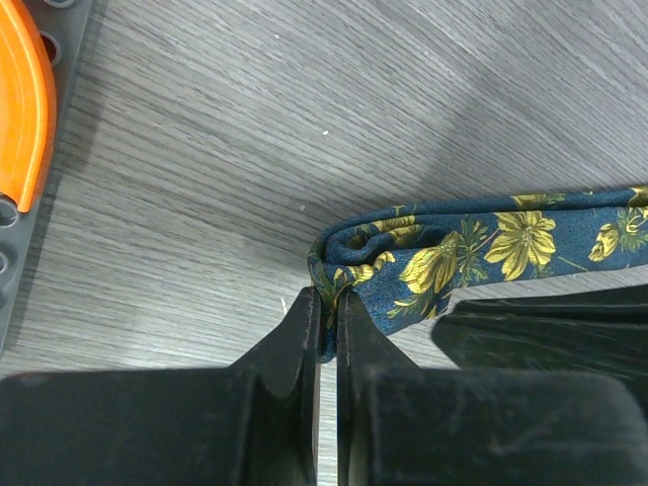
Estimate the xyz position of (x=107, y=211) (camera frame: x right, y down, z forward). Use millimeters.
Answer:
(-73, -11, 150)

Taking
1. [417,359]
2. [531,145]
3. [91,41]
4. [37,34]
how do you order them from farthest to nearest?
1. [417,359]
2. [531,145]
3. [91,41]
4. [37,34]

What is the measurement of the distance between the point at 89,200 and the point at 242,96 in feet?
0.203

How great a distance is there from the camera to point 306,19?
0.148 metres

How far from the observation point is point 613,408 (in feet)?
0.103

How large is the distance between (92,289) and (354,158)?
109mm

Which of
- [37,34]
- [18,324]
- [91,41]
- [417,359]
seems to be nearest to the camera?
[37,34]

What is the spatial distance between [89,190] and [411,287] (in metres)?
0.115

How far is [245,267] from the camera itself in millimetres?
175

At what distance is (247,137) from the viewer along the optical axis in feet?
0.511

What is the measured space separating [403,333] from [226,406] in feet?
0.641

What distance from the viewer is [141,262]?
16.0 centimetres

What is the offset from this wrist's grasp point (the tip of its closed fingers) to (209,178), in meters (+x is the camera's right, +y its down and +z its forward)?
(-0.042, -0.042, 0.008)

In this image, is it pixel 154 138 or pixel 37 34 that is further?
pixel 154 138

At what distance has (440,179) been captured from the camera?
0.625ft

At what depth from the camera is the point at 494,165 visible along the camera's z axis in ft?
0.647

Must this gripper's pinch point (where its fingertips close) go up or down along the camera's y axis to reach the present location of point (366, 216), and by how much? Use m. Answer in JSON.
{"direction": "up", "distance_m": 0.029}

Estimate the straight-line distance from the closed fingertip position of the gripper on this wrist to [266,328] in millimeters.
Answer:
51

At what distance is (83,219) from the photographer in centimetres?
14.8

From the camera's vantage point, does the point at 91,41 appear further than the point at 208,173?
No

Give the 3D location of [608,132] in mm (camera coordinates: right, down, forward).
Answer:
(141, -55, 213)

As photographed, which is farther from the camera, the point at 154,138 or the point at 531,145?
the point at 531,145

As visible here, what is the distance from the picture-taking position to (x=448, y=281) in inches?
6.71

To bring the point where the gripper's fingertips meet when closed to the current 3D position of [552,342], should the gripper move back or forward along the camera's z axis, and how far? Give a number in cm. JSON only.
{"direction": "back", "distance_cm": 2.1}

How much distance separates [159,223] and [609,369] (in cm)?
14.7

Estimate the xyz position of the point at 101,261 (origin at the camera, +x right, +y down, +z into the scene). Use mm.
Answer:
(-78, 7, 155)

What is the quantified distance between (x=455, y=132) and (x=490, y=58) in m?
0.032
